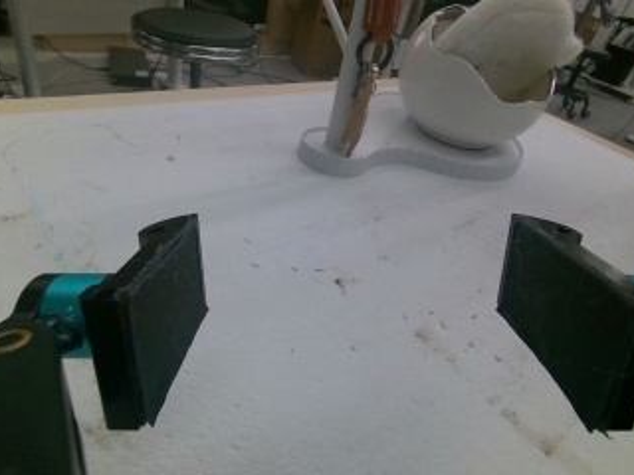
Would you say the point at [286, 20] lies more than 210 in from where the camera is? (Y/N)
N

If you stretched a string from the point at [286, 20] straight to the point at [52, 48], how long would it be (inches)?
52.6

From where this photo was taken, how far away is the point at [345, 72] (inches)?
12.1

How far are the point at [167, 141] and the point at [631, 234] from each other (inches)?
15.1

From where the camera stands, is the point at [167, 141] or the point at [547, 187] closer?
point at [167, 141]

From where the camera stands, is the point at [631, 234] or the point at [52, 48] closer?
point at [631, 234]

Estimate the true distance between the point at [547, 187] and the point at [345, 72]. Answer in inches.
8.9

